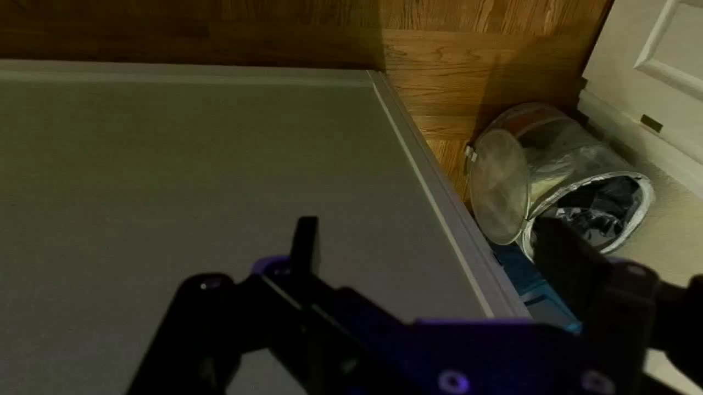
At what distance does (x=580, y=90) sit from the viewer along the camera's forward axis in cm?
157.3

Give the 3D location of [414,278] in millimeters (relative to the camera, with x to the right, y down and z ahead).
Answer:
(101, 131, 663)

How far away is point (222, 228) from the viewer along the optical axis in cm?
71.6

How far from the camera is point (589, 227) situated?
1.39 m

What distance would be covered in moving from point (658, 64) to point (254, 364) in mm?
1462

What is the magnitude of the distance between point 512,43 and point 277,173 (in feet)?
3.40

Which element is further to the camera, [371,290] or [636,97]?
[636,97]

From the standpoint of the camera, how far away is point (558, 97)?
5.185ft

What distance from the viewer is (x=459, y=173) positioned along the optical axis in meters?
1.73

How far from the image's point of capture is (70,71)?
116.6 cm

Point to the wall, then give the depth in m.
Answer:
(219,180), 0.827 m

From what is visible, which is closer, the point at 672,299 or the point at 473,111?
the point at 672,299

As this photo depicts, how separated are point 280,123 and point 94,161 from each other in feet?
1.39

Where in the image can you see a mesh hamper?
(576, 148)

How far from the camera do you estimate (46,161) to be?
0.82 m

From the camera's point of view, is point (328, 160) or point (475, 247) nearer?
point (475, 247)

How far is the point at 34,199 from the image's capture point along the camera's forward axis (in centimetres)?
73.0

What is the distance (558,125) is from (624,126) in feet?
0.71

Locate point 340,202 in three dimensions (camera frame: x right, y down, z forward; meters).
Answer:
(-0.027, 0.007, 0.808)
